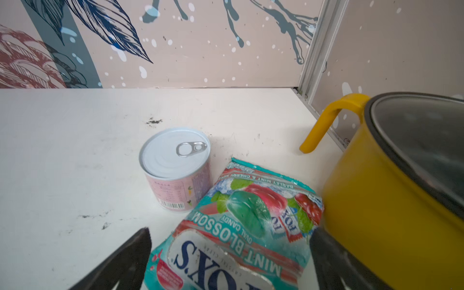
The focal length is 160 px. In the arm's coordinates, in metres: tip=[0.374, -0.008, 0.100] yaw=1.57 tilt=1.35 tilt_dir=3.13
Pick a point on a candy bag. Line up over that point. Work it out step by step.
Candy bag: pixel (239, 225)
Spot straight below the gripper: (228, 266)
Offset right in the image ≈ 0.009 m
Offset up in the image ≈ 0.028 m
Image right, in the arm's axes = (cos(yaw), sin(yaw)) = (cos(1.57), sin(1.57)) = (0.001, 1.000)
Image up, in the arm's axes = (-sin(yaw), cos(yaw)) = (-1.000, 0.001)
Move = offset right × image right + offset up × image up = 0.009 × (0.001, 1.000) + 0.028 × (-1.000, 0.001) = (-0.028, 0.009) m
Goal = tip + move = (0.374, -0.008) + (-0.028, 0.009) = (0.346, 0.001) m
Distance to move = √((-0.028)² + 0.009²) = 0.029 m
Lined up before the move (within 0.02 m)? 0.029 ≥ 0.02, so no
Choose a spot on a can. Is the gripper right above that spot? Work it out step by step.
Can: pixel (176, 171)
Spot straight below the gripper: (228, 266)
Offset right in the image ≈ -0.052 m
Offset up in the image ≈ 0.064 m
Image right, in the arm's axes = (cos(yaw), sin(yaw)) = (cos(1.57), sin(1.57)) = (0.001, 1.000)
Image up, in the arm's axes = (-sin(yaw), cos(yaw)) = (-1.000, 0.001)
Move = offset right × image right + offset up × image up = -0.052 × (0.001, 1.000) + 0.064 × (-1.000, 0.001) = (-0.064, -0.052) m
Goal = tip + move = (0.374, -0.008) + (-0.064, -0.052) = (0.310, -0.060) m
Distance to move = √((-0.064)² + (-0.052)²) = 0.082 m
Lined up (within 0.02 m)? 0.082 ≥ 0.02, so no
